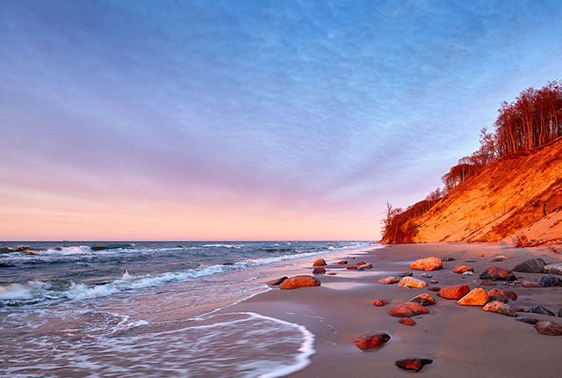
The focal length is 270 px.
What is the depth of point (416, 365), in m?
2.799
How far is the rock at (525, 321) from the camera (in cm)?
397.4
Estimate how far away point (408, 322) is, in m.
4.445
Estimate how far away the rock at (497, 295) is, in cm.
535.2
